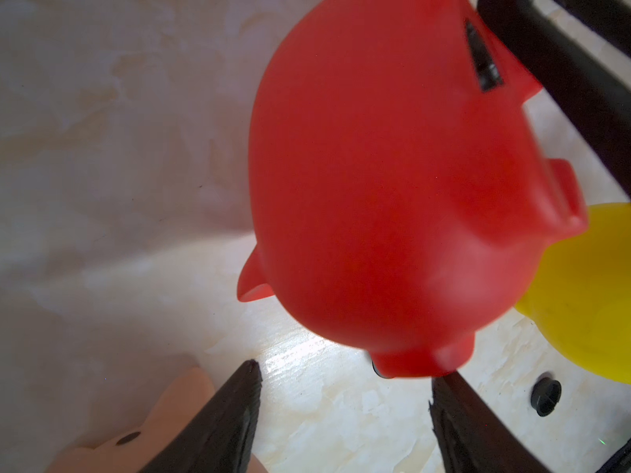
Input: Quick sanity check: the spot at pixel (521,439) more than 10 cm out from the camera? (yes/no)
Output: yes
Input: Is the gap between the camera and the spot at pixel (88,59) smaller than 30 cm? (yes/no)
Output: yes
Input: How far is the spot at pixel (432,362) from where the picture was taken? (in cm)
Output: roughly 6.9 cm
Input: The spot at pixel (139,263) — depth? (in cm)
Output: roughly 13.5 cm
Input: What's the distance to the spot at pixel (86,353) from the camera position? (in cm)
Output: roughly 13.7 cm
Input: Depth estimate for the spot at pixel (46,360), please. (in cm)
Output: roughly 13.3 cm
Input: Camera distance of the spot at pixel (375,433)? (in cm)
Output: roughly 19.9 cm
